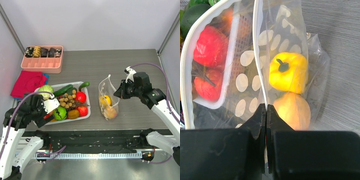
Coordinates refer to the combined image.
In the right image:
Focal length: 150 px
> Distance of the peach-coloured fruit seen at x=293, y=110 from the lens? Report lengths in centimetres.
approximately 18.1 cm
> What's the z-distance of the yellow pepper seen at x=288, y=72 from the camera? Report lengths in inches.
approximately 7.0 in
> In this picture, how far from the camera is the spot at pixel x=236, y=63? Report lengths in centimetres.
approximately 18.7 cm
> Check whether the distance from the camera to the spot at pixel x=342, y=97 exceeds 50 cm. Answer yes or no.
no
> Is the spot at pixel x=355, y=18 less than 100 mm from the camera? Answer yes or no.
no
